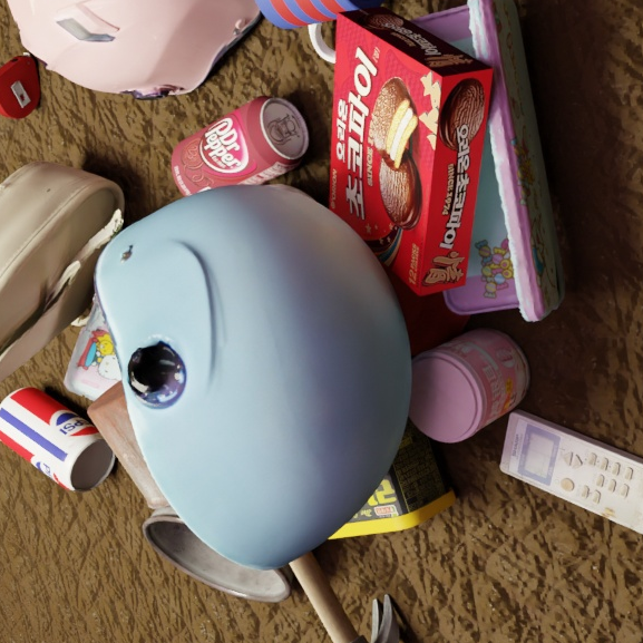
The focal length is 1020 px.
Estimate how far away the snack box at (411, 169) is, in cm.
69.1
